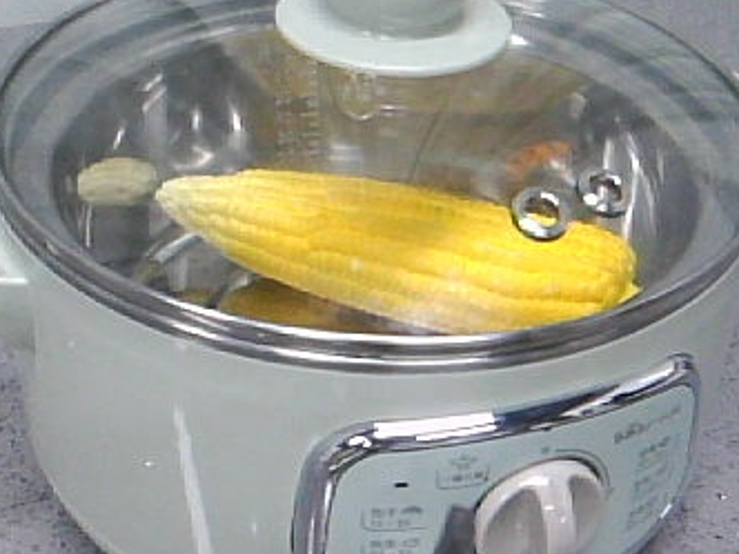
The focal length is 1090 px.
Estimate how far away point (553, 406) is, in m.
0.28
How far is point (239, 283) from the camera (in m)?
0.41
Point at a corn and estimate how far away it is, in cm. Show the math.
Position in the image: (406, 252)
Edge pixels: (380, 314), (408, 186)
Size in pixels = sqrt((408 - 380)^2 + (314 - 186)^2) = 131 px
Physical size: about 4.8 cm
Depth = focal length * physical size / size in pixels = 1090 * 4.8 / 131 = 39.9 cm
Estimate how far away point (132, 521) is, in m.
0.32
